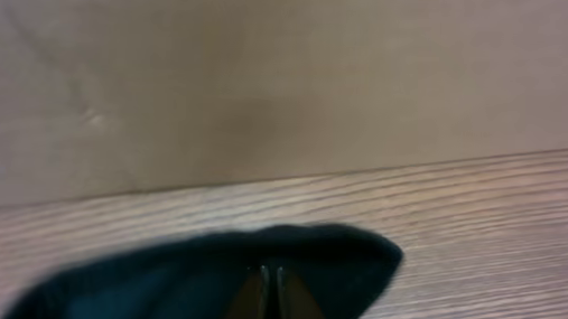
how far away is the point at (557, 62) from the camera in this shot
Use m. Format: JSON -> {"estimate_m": 0.260}
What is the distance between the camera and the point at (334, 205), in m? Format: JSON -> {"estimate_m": 0.358}
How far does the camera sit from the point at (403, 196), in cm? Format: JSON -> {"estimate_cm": 36.9}
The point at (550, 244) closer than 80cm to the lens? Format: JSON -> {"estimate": true}
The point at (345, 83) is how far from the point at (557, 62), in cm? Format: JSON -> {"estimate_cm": 15.6}
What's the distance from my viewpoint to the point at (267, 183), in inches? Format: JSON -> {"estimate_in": 14.2}
